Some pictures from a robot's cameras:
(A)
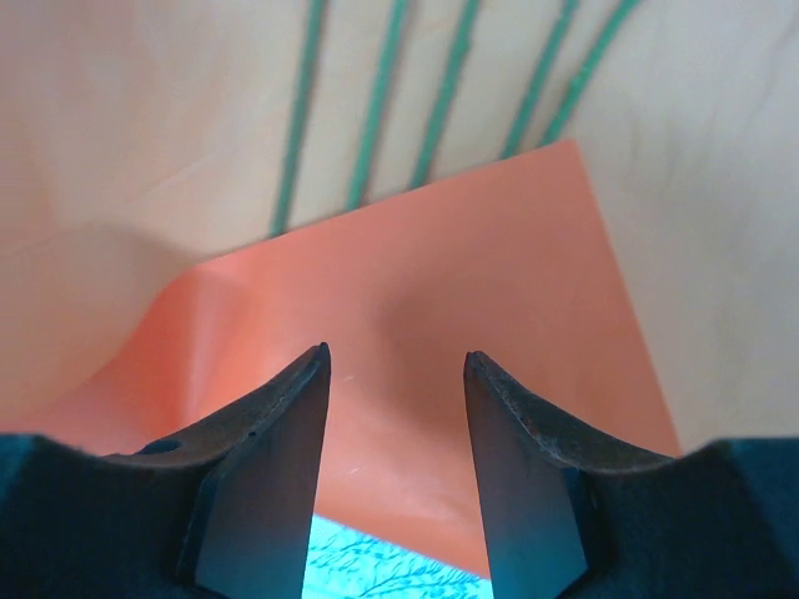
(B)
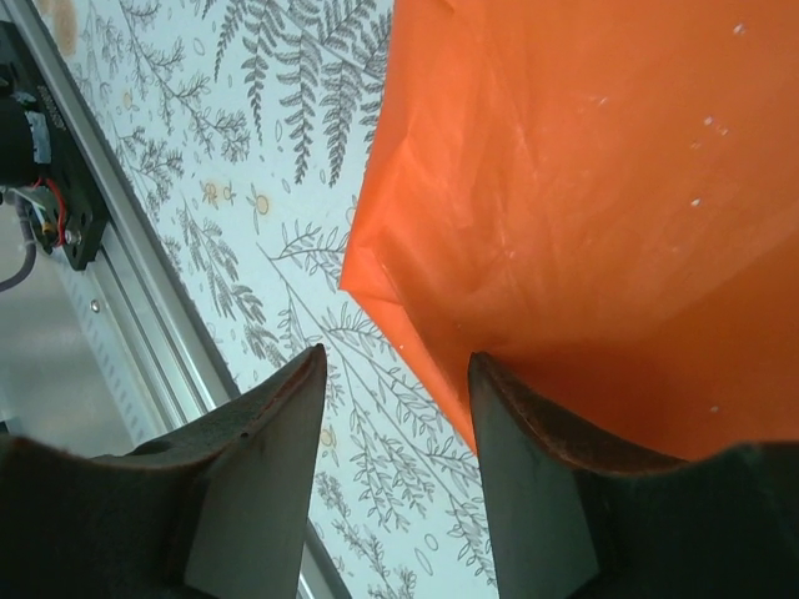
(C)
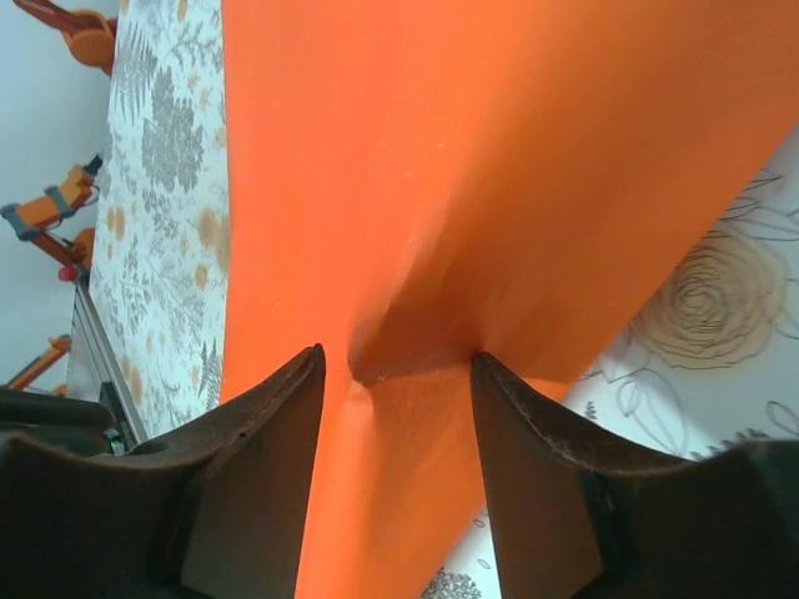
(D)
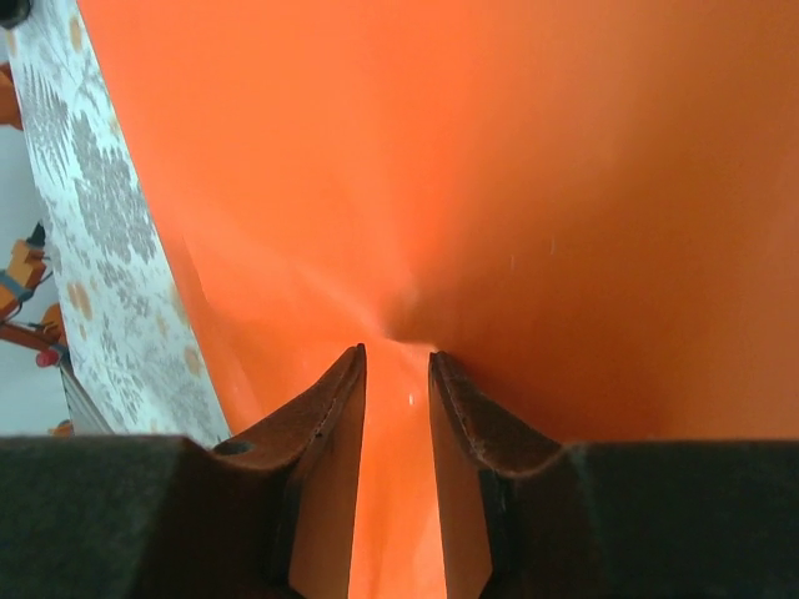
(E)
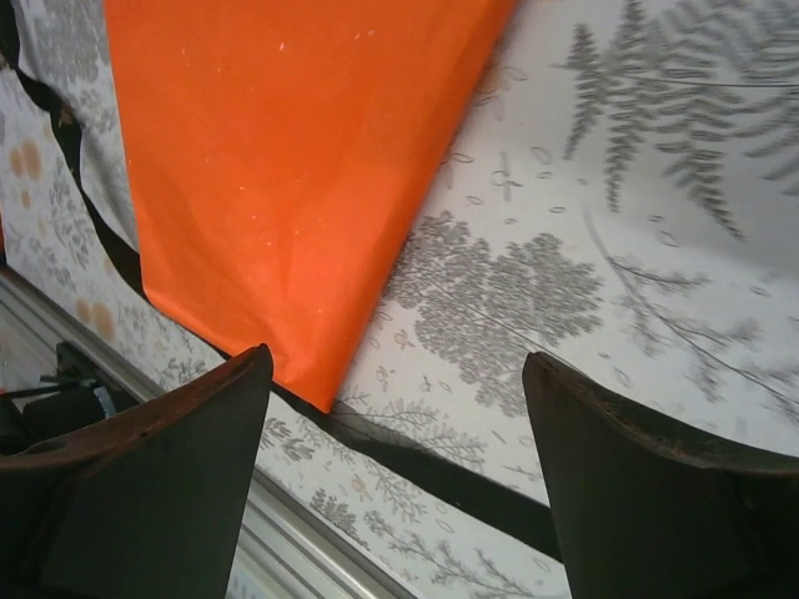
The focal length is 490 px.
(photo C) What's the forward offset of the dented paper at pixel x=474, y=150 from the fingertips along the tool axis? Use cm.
4.6 cm or so.
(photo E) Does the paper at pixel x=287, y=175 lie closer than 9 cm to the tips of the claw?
No.
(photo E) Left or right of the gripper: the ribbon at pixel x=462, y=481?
Right, that's it.
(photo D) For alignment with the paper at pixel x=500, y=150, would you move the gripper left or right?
I'd say right.
